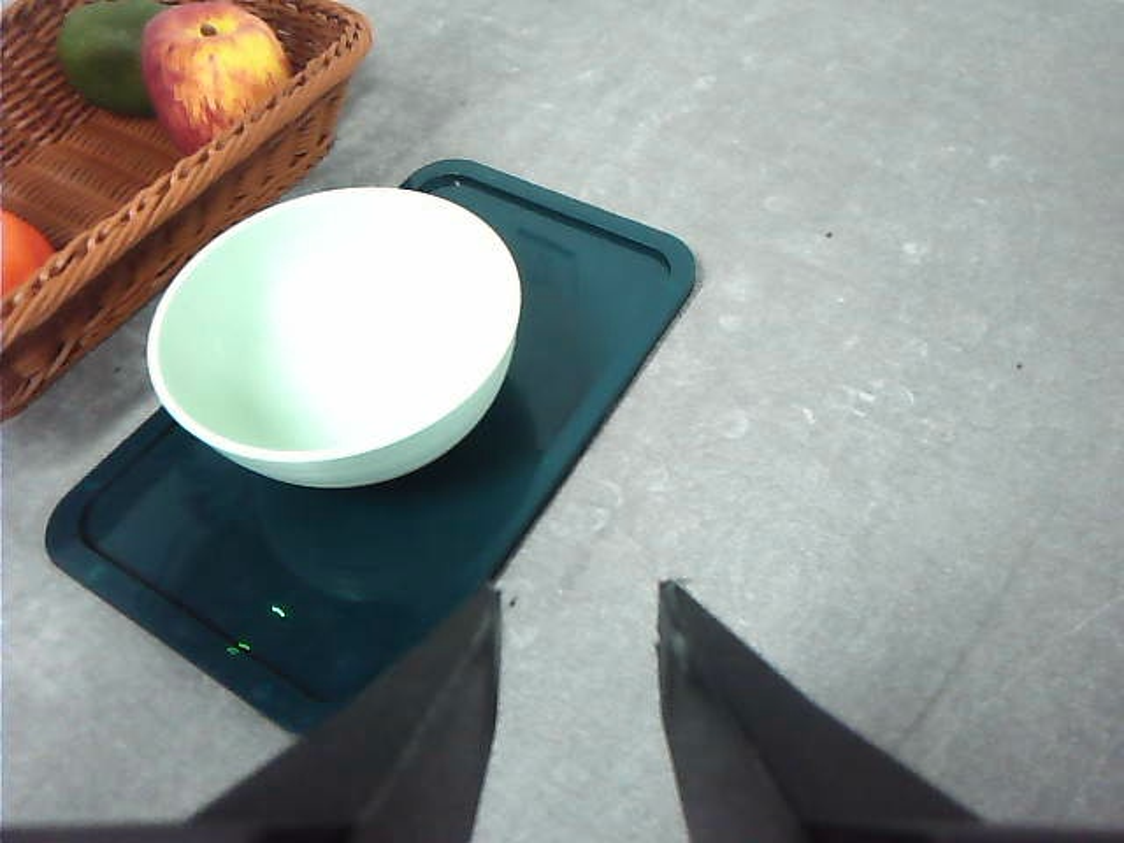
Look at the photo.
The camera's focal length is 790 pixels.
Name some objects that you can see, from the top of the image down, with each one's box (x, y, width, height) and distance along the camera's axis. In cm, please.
1. brown wicker basket: [0, 0, 372, 418]; 32.9 cm
2. green avocado: [56, 0, 111, 116]; 40.9 cm
3. red yellow apple: [142, 0, 150, 153]; 37.1 cm
4. dark green tray: [47, 162, 647, 569]; 29.0 cm
5. light green bowl: [148, 188, 374, 298]; 34.1 cm
6. orange fruit: [0, 211, 54, 86]; 33.2 cm

